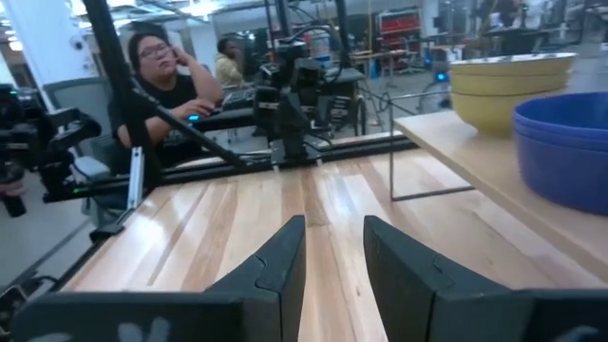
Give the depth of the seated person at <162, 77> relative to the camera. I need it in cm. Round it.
about 142 cm
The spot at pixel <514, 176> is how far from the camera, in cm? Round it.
about 26 cm
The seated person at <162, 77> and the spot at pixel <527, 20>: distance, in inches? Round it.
about 164 in
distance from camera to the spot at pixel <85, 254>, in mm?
about 527 mm
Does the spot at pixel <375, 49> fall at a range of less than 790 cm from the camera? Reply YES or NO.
YES
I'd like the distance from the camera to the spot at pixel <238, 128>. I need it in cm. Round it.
about 131 cm
